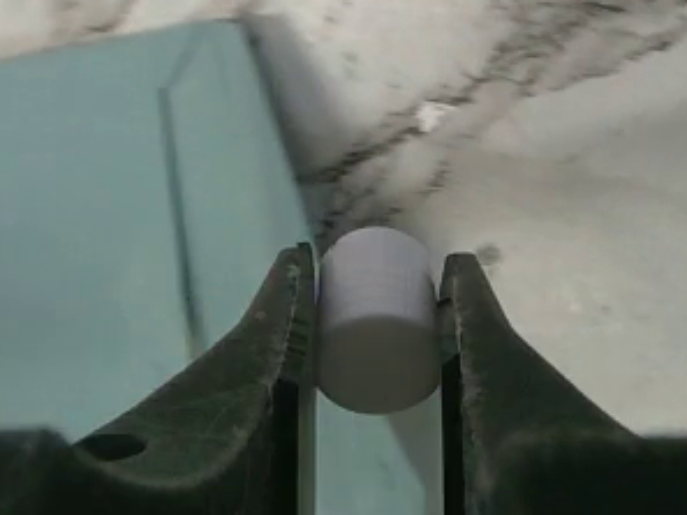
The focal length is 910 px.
What's the distance to the small pale grey cap located at <378, 319> from the camera position in inches? Digits only.
4.9
Along the viewing direction, how far away is pixel <269, 109> in inches? Digits only.
9.1
In this image, is pixel <193, 181> over 18 inches away from the camera?
no
If you stretched a string from pixel <193, 181> straight to the small pale grey cap located at <378, 319>, how long would it be in inches? Digits only.
5.3
